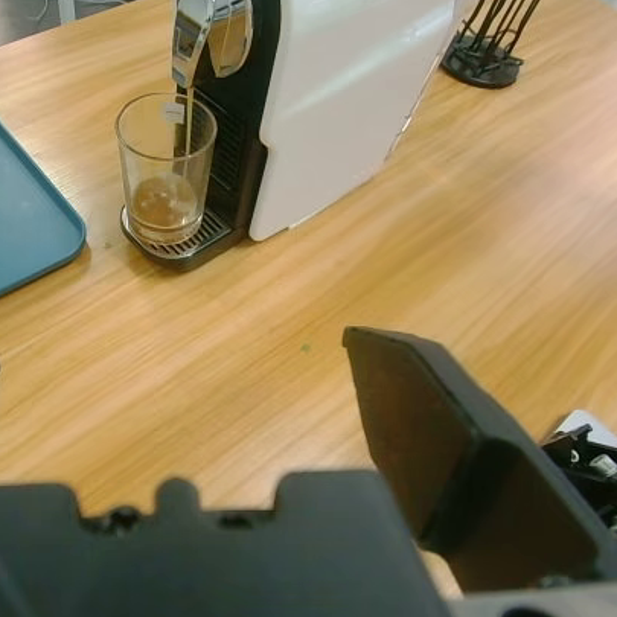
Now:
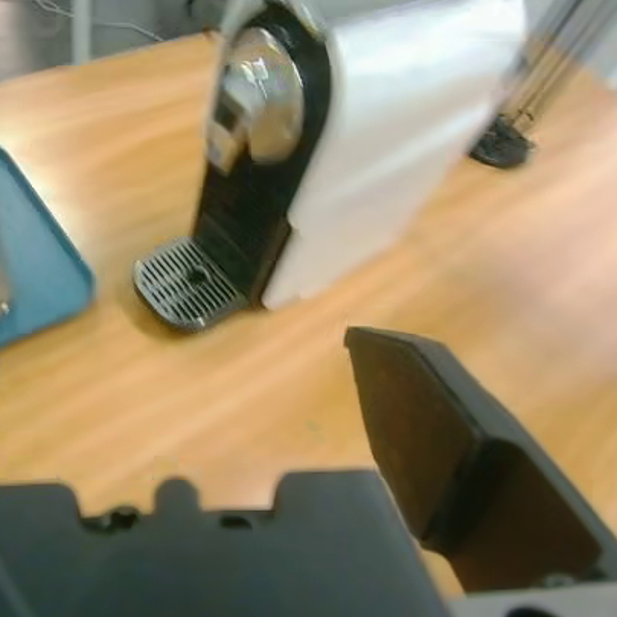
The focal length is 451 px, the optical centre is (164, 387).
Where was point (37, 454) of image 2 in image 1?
[41, 388]
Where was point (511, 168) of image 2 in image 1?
[499, 87]
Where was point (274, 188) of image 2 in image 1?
[246, 108]
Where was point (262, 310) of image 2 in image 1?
[250, 242]
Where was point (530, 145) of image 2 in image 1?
[518, 62]
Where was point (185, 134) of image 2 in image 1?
[164, 81]
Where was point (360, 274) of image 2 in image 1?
[348, 202]
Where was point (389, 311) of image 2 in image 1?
[378, 234]
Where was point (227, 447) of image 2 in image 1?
[222, 370]
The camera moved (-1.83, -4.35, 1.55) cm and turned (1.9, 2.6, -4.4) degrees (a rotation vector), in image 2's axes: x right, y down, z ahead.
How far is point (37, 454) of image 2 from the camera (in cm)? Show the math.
In image 1: (41, 388)
Lens distortion: small
Corrected for the turn = (41, 388) rotated by (-1.9, -2.6, 4.4) degrees = (18, 393)
Disparity in y = 393 - 454 = -61 px
Pixels from centre = 393 - 387 = 6 px
Depth = (focal length * move down - pixels from centre * move ahead) / disparity = (451 * (-4.35) - 6 * 1.55) / (-61) = (-1961.85 - 9.3) / (-61) = -1971.15 / (-61) = 32.3 cm
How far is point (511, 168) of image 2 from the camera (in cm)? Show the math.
In image 1: (499, 87)
Lens distortion: too large to triangulate
Estimated depth ~ 55.9 cm
